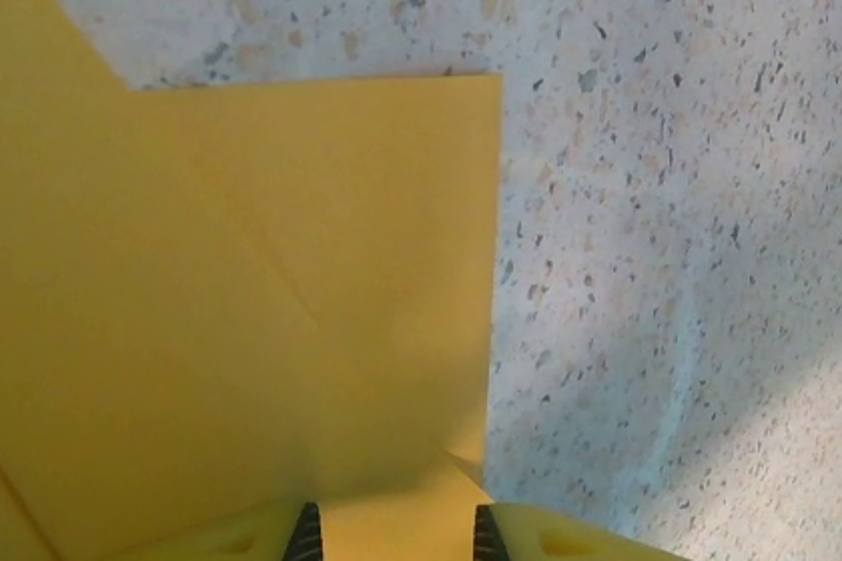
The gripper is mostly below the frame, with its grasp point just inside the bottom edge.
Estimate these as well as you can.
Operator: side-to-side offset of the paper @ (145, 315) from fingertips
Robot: Maybe 23 mm left.
